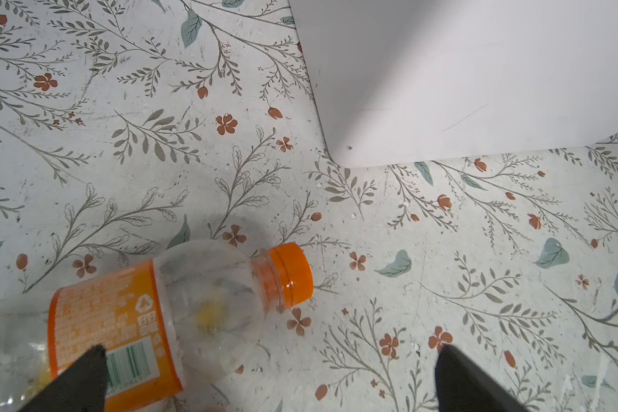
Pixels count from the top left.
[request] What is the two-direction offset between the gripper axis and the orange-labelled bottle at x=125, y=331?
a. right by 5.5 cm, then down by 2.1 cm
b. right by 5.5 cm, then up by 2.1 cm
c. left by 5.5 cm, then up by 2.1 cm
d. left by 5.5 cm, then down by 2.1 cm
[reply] d
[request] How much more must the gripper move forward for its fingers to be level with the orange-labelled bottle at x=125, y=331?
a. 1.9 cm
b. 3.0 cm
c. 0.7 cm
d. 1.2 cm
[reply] b
